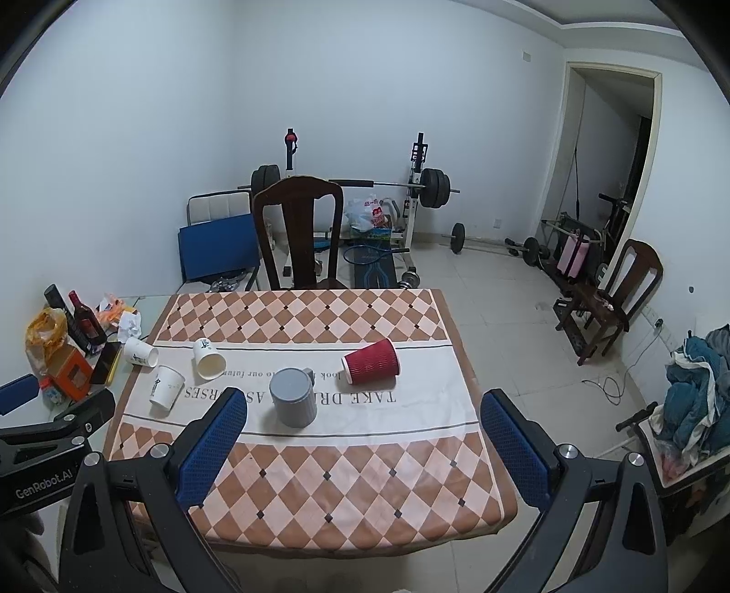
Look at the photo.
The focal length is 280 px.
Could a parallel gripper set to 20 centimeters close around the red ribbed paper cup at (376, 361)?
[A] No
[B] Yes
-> B
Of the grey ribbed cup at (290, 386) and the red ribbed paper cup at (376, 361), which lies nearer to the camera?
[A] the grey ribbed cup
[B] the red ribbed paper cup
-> A
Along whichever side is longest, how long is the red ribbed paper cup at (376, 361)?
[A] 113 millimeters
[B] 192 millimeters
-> A
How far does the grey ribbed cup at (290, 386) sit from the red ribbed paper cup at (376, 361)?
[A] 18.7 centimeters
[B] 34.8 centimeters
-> A
